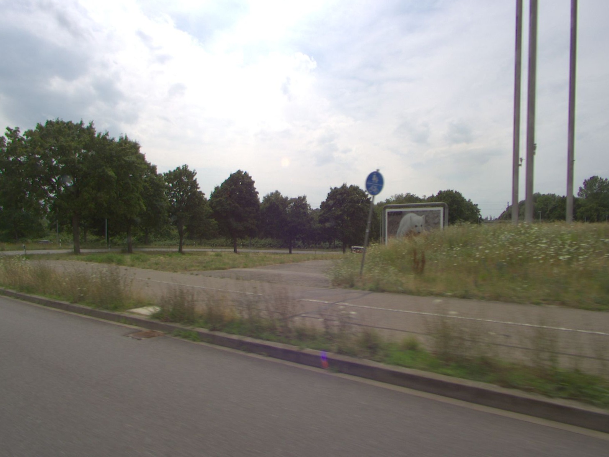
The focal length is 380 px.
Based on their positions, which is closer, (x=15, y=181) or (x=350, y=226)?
(x=15, y=181)

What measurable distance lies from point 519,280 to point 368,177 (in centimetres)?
424

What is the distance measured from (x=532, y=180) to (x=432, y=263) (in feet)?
22.0

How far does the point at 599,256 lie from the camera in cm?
992

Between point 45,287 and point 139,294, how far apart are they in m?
3.50

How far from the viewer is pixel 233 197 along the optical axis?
62.6 meters

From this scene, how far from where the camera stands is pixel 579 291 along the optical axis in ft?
24.5

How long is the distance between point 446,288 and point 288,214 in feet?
192

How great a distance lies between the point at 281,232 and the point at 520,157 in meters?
50.8

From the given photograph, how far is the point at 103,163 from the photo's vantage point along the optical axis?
34.8m

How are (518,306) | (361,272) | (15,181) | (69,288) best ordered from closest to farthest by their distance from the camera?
(518,306) < (69,288) < (361,272) < (15,181)

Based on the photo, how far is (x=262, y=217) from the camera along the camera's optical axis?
67711mm

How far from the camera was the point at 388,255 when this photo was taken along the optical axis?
1421 cm

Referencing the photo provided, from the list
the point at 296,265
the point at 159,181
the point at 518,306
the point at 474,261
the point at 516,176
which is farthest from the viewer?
the point at 159,181

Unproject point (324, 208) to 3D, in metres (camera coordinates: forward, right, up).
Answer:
(70.54, 3.79, 3.56)

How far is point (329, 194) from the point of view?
71.5m

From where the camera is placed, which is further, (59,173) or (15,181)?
(59,173)

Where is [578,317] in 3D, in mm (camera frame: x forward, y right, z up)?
(5991, 4330, -1357)

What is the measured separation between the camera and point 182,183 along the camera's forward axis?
5543cm

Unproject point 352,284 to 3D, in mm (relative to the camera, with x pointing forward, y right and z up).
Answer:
(9412, 1187, -1342)

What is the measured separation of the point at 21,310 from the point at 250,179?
58.9 metres

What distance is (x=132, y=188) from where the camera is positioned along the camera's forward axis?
37.2 metres

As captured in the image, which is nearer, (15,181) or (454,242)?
(454,242)
